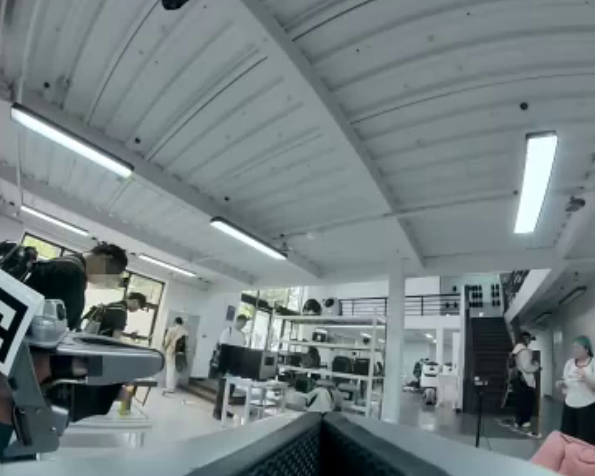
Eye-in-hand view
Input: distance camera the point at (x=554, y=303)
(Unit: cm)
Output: Maybe 308 cm.
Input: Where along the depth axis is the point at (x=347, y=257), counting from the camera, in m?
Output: I'd estimate 4.07 m.
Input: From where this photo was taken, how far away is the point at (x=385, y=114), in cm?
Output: I'd say 173 cm.
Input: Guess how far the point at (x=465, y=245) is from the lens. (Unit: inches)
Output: 119 in or so.
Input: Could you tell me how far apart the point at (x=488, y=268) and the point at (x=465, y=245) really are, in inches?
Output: roughly 19 in
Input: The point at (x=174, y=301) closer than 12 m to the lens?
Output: Yes
